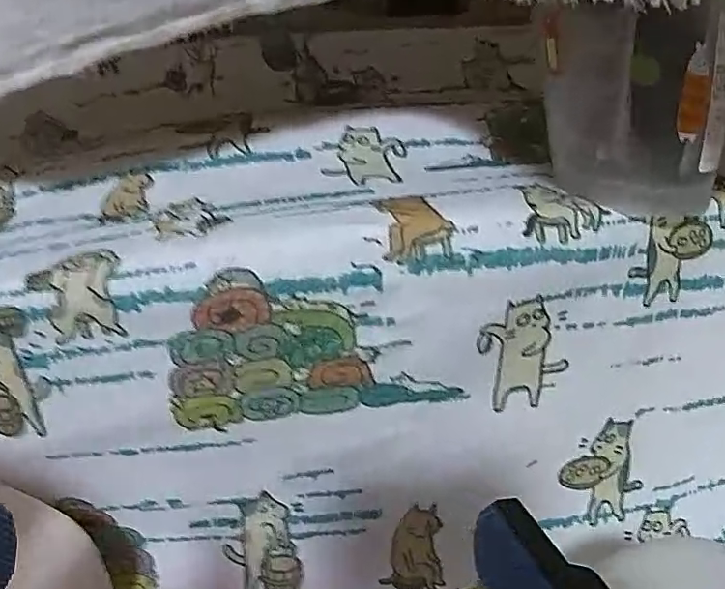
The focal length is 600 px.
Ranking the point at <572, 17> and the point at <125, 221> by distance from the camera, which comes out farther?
The point at <125, 221>.
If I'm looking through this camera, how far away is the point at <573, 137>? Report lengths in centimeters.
21.6 centimetres.
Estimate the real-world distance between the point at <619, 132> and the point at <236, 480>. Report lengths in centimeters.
20.1 centimetres.
